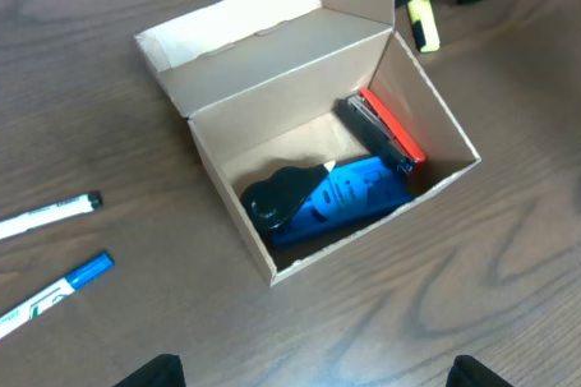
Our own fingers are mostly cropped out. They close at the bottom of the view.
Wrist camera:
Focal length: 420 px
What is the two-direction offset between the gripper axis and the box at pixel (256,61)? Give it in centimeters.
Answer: 4.9 centimeters to the left, 4.5 centimeters up
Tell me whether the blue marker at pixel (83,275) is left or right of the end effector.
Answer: left
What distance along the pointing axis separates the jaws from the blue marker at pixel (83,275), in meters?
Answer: 0.232 meters
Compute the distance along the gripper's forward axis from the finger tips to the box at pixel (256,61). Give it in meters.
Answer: 0.319 meters
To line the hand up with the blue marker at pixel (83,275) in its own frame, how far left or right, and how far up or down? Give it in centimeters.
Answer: 19.8 centimeters to the left, 12.0 centimeters down
